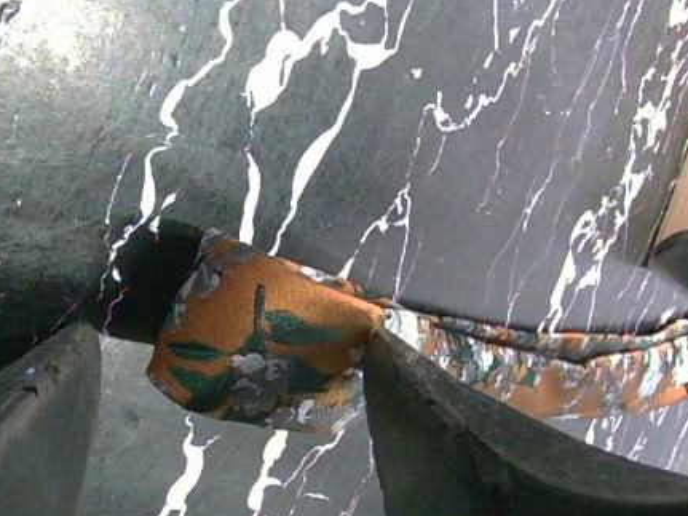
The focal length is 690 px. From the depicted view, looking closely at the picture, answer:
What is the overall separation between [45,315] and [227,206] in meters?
0.05

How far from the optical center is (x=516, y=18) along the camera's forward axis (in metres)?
0.24

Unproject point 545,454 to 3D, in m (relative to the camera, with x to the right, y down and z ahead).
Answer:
(0.023, 0.023, 0.083)

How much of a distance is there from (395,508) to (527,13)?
0.18 meters

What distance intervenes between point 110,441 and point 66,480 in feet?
0.16

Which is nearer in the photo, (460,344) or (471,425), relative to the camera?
(471,425)

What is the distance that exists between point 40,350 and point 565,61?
0.23 m

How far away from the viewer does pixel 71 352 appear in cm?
11.7

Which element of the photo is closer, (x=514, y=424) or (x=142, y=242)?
(x=514, y=424)

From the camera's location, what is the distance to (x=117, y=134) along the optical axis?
0.14m

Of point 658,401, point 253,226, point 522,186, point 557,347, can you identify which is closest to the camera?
point 253,226

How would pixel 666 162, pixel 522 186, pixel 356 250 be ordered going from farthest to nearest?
1. pixel 666 162
2. pixel 522 186
3. pixel 356 250

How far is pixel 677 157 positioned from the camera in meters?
0.41

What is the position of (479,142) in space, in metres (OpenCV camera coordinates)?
(0.045, -0.039, 0.244)

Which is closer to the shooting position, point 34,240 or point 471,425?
point 471,425

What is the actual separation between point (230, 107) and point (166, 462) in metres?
0.09

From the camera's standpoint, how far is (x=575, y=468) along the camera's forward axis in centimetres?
7.7

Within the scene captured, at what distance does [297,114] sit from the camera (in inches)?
6.81

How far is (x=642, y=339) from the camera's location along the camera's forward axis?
0.45m

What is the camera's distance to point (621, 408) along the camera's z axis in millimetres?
450

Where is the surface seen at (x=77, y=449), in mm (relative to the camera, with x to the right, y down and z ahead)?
(-48, 34, 118)

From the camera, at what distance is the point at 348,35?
17.8 centimetres

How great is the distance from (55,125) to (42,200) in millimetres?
15
